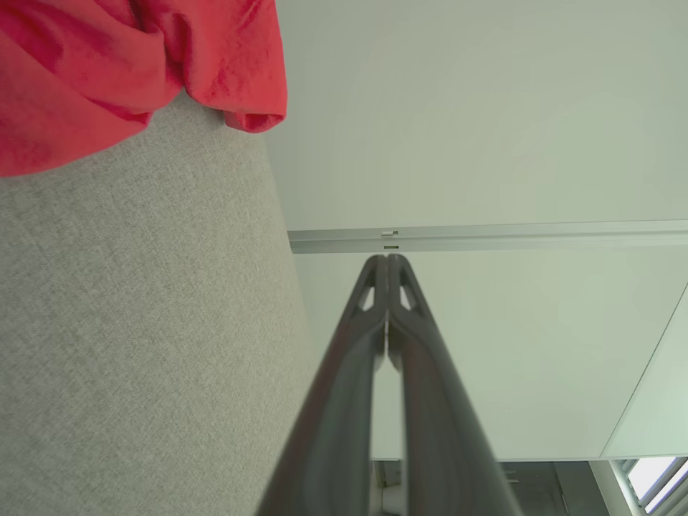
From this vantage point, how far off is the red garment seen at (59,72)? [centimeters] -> Approximately 12.5cm
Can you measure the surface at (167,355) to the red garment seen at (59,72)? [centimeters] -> Approximately 16.0cm
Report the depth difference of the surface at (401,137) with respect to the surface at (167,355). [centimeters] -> Approximately 44.7cm
